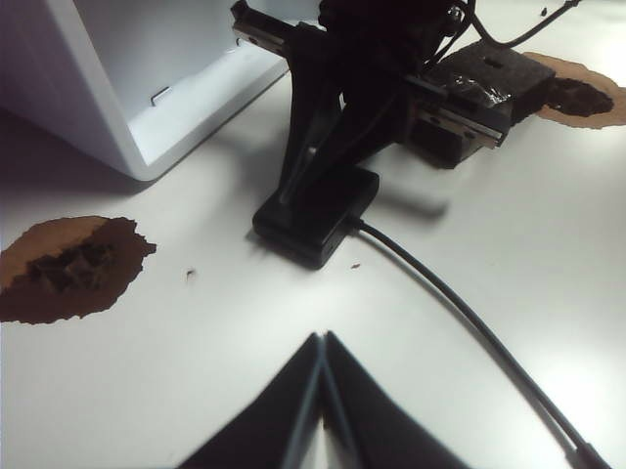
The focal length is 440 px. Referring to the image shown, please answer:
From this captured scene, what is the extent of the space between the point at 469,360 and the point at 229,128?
25.0cm

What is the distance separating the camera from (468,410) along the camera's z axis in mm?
210

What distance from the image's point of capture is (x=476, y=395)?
0.699ft

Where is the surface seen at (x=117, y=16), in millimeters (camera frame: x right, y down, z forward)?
(-135, -146, 296)

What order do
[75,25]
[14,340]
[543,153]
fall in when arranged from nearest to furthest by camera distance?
[75,25] → [14,340] → [543,153]

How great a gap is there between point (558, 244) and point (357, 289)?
0.120 metres

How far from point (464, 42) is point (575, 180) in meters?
0.183

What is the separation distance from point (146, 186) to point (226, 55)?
0.479 feet

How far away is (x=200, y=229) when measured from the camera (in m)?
0.297

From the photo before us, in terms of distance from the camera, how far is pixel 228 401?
22.5cm

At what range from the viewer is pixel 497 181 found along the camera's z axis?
294mm

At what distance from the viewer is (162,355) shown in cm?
24.4

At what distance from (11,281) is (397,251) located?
0.811 feet

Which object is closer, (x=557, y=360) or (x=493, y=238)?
(x=557, y=360)

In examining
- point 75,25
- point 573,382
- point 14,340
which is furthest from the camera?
point 14,340

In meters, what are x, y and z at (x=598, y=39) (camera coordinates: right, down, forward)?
(0.242, -0.172, 0.389)

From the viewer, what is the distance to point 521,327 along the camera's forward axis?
0.231m

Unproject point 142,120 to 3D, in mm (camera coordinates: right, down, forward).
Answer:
(-139, -90, 346)

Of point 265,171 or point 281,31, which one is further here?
point 265,171

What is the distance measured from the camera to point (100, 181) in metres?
0.336

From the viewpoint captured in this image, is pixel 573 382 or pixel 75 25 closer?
pixel 573 382

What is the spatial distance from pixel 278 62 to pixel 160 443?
30.5 centimetres

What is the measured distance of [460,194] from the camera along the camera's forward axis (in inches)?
11.39
